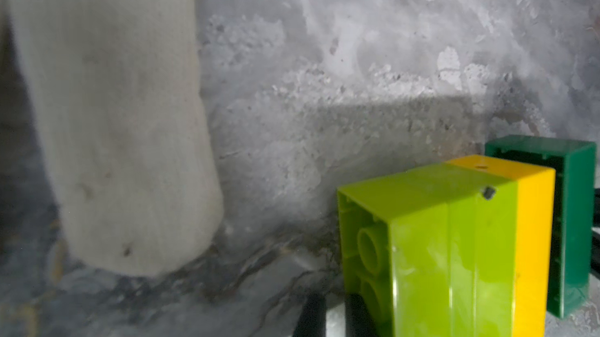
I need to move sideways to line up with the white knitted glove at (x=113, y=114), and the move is 1.9in left.
